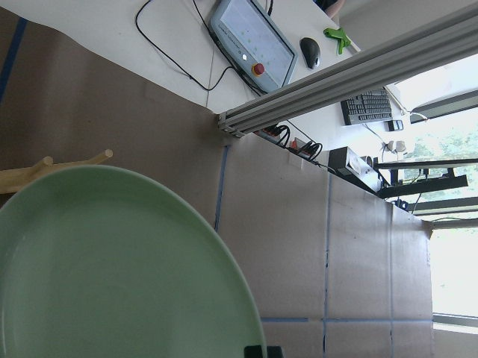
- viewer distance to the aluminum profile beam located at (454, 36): 0.416 m
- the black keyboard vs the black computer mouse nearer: the black computer mouse
